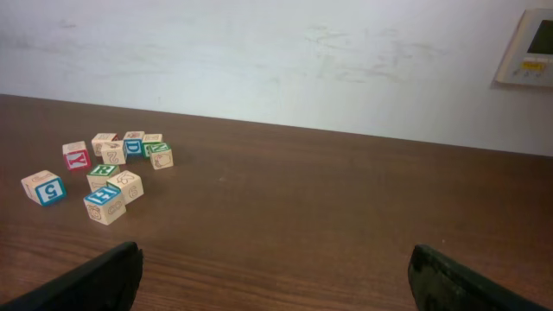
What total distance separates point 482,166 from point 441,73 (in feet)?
0.64

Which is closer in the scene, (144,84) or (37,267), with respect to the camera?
(37,267)

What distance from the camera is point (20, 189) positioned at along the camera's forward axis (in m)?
0.38

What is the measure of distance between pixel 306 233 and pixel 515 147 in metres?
0.53

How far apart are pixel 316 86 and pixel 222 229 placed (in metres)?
0.36

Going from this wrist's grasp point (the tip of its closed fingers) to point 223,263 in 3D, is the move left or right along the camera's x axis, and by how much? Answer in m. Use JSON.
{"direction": "left", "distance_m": 0.054}

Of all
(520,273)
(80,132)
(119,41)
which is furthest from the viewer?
(119,41)

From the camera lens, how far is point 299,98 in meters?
0.60

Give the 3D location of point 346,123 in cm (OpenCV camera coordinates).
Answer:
(15.8, -6.6, 61.0)

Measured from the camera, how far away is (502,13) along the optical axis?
468 millimetres

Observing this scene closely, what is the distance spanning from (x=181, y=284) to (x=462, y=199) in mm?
419

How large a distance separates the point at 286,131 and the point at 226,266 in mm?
363

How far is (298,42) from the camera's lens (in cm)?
54.5

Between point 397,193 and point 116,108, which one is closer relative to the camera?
point 397,193

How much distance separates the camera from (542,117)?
0.54 meters

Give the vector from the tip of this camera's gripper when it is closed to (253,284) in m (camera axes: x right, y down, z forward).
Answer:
(-0.020, 0.096, 0.185)

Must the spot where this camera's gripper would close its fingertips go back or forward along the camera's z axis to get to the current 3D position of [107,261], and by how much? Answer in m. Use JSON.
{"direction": "back", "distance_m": 0.018}

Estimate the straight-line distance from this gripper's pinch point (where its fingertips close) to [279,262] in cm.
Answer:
22.7

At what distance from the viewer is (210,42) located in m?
0.57

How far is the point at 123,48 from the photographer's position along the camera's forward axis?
0.60 m

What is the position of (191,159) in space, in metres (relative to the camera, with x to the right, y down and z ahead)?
(-0.143, 0.009, 0.485)

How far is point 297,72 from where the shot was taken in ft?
1.88

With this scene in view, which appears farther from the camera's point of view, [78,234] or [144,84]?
[144,84]

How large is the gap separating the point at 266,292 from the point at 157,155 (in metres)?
0.28

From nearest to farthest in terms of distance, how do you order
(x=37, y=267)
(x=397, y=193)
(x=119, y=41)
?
(x=37, y=267)
(x=397, y=193)
(x=119, y=41)

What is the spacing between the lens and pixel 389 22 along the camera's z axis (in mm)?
502

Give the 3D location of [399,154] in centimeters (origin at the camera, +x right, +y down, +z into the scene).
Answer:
(24.8, 0.0, 55.3)
